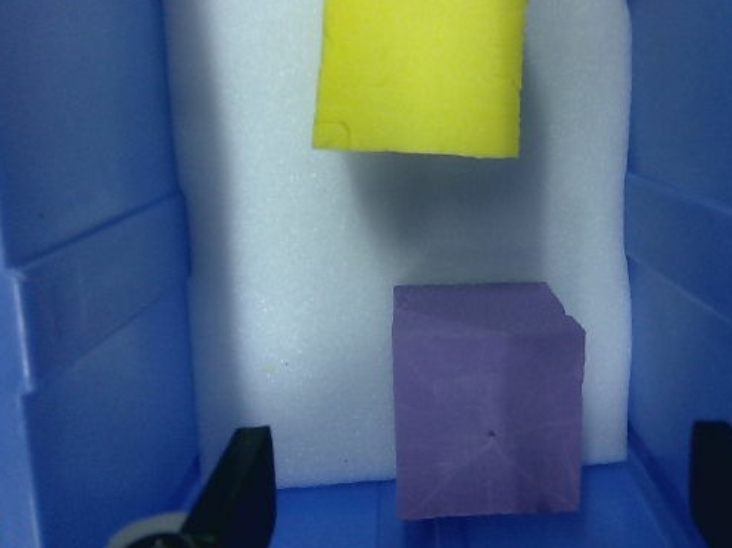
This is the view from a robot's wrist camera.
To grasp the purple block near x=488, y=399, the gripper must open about 5.7cm.
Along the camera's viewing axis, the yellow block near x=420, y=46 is 19.3cm out.
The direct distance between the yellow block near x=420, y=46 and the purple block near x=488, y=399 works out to 10.8cm.
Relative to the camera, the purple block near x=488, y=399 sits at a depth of 20.8cm.
